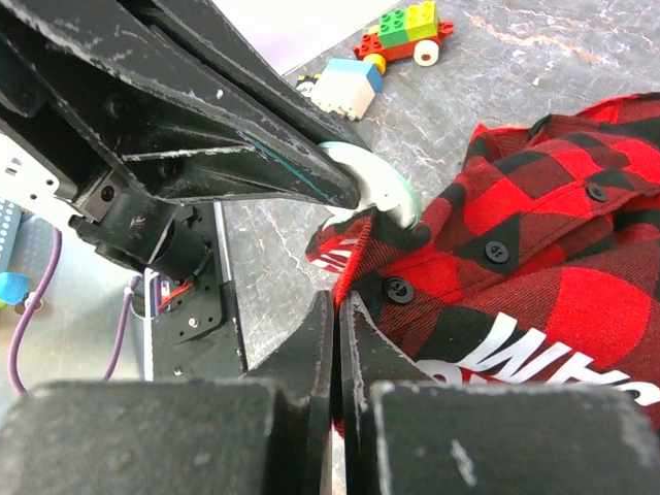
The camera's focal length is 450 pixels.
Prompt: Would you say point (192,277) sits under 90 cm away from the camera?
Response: yep

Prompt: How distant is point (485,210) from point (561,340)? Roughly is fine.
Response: Estimated: 9 cm.

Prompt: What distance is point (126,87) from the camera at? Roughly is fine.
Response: That's 14 cm.

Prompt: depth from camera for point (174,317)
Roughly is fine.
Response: Its depth is about 51 cm.

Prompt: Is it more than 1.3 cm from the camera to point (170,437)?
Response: yep

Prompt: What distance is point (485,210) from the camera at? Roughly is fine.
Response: Roughly 23 cm.

